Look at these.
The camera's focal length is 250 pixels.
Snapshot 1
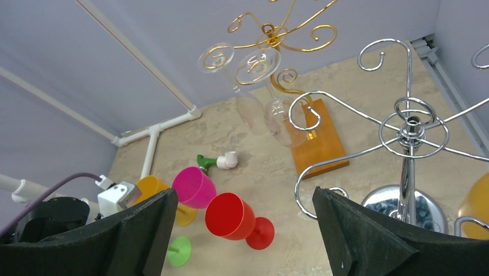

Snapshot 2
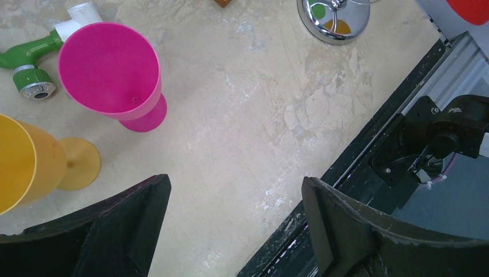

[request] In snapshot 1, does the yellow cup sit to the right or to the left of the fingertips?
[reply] right
